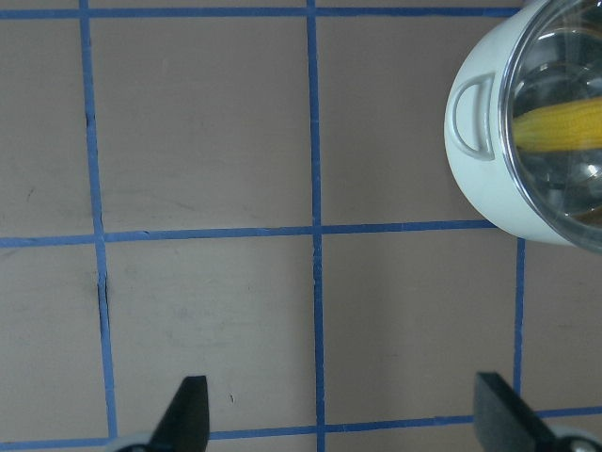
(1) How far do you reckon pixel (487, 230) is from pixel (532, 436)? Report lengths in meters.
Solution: 0.427 metres
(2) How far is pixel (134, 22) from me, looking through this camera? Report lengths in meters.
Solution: 0.458 metres
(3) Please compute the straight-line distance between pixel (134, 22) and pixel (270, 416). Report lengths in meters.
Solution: 0.463 metres
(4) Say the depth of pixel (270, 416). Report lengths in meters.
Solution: 0.509 metres
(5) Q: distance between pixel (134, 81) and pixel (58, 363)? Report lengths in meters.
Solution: 0.324 metres
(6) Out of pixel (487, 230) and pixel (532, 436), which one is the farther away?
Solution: pixel (487, 230)
